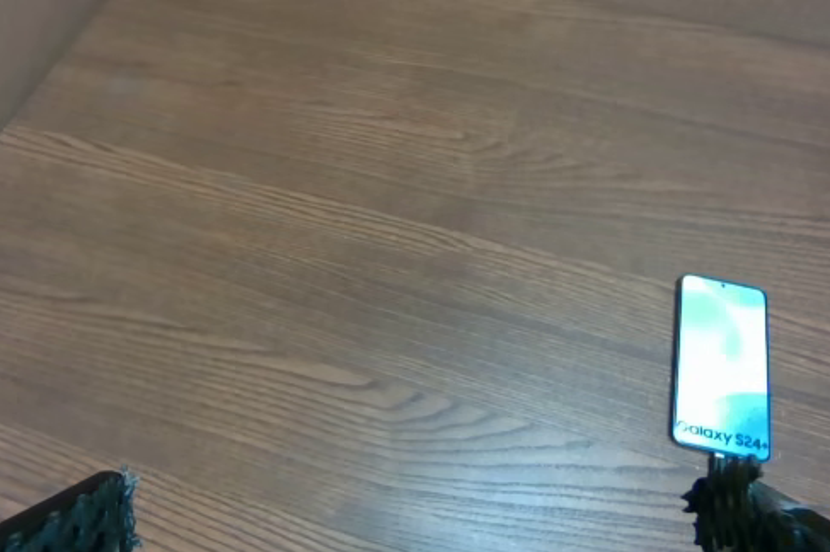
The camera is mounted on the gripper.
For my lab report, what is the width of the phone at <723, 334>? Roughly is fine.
0.08 metres

